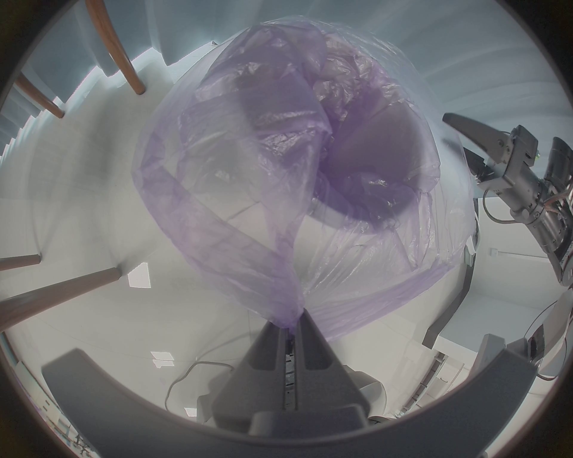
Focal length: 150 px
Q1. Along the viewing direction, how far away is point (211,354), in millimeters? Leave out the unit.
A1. 269

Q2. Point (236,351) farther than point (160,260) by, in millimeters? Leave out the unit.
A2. 41

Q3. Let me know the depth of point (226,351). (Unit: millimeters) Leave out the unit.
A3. 281

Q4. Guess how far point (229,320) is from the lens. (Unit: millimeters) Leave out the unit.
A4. 291

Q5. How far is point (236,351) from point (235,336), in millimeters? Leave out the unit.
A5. 43

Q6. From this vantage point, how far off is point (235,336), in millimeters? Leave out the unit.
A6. 291

